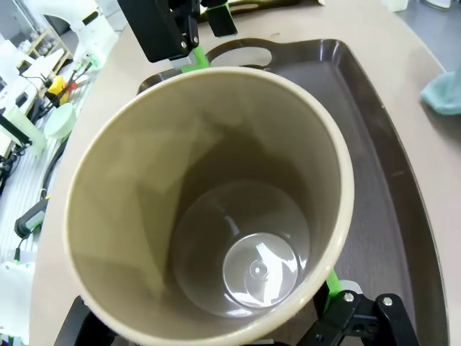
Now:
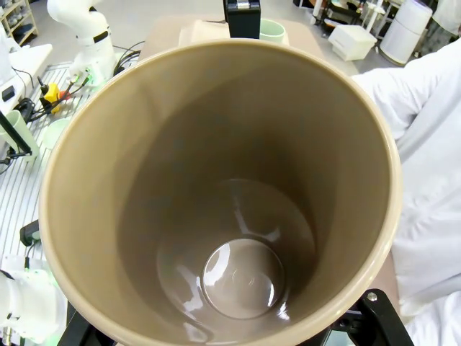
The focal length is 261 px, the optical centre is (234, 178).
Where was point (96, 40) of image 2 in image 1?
[86, 22]
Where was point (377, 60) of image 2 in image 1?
[420, 8]
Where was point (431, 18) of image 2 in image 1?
out of view
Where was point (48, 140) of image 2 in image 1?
[49, 128]
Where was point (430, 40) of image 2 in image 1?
out of view
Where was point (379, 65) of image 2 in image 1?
[423, 13]
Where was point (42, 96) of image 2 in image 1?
[47, 90]
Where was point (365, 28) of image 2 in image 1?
out of view
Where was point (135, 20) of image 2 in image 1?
hidden
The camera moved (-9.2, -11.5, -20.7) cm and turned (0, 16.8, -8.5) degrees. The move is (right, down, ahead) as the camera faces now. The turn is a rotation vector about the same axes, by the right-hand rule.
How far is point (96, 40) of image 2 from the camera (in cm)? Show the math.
In image 1: (86, 22)
Lens distortion: too large to triangulate
Estimated depth ≈ 67.7 cm
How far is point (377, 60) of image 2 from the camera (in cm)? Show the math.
In image 1: (420, 8)
Lens distortion: too large to triangulate
Estimated depth ≈ 240.8 cm
